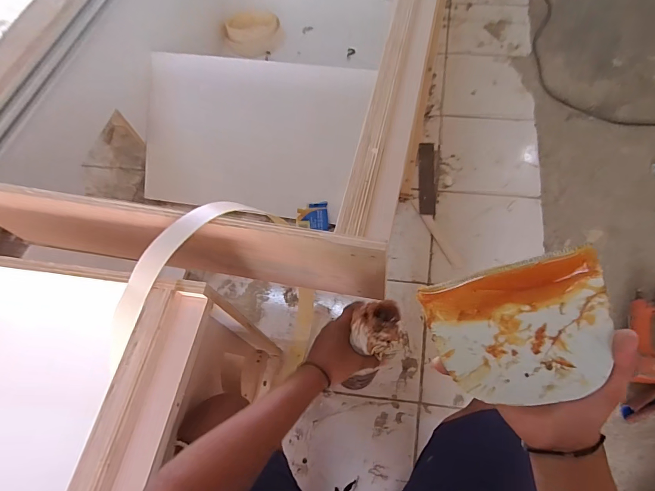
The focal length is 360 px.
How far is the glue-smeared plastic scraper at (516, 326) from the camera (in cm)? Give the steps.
Edges: (436, 356), (610, 314)
True size: about 15.3 cm
Apparent size = sqrt((610 - 436)^2 + (356 - 314)^2) = 179 px
Depth = focal length * true size / apparent size = 360 * 15.3 / 179 = 30.8 cm
